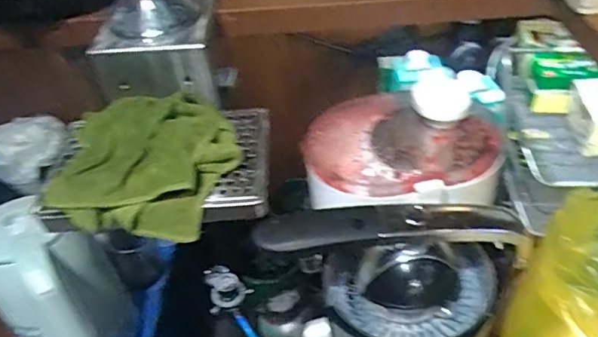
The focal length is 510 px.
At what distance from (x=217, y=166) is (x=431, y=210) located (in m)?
0.24

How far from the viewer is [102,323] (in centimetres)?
83.6

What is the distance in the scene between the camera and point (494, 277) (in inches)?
17.51

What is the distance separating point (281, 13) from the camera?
0.71m

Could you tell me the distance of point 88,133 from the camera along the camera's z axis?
60.3 cm

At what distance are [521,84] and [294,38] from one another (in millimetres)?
348

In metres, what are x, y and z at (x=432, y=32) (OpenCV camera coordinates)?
(0.235, -0.239, 0.892)

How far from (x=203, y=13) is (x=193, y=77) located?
72 mm

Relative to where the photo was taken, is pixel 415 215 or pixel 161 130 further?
pixel 161 130

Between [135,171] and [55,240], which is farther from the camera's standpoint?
[55,240]

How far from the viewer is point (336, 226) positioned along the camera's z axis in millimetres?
416

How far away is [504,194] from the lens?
2.330 ft

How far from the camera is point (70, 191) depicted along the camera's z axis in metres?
0.54

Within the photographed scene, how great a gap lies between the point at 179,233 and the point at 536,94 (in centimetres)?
52.7

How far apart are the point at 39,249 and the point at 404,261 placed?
52.0 centimetres

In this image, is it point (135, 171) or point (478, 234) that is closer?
point (478, 234)

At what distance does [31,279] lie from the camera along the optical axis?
67.5 centimetres

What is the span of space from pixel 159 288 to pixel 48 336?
19.8 centimetres

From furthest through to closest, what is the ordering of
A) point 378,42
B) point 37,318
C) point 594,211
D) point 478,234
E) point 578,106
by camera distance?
1. point 378,42
2. point 37,318
3. point 578,106
4. point 594,211
5. point 478,234

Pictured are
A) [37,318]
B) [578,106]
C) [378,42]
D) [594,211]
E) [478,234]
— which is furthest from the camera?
[378,42]

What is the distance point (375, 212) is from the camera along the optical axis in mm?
422

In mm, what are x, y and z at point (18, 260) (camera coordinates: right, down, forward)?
(-364, 121, 702)

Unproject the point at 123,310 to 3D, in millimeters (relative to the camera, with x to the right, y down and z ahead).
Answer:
(-285, 234, 856)
